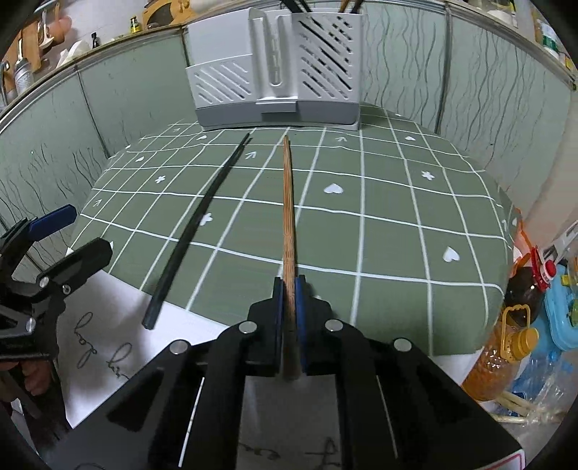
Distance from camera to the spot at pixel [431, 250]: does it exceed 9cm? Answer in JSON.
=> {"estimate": true}
